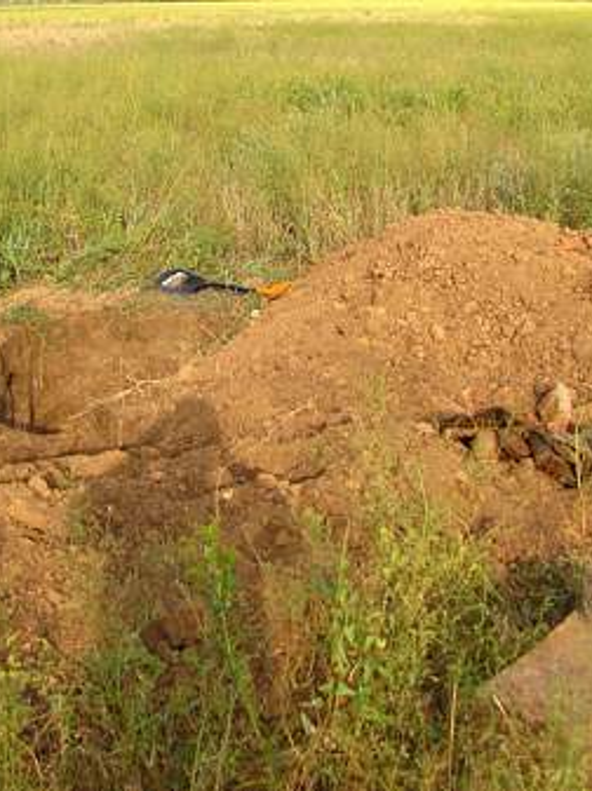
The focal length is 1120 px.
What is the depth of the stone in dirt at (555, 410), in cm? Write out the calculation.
Endpoints: (556, 382), (556, 431)
Actual span ≈ 19.4 cm
Span in pixels = 431 − 382 = 49 px
Distance from the camera = focal length × actual span ÷ span in pixels = 1120 × 19.4 ÷ 49 = 443.4 cm
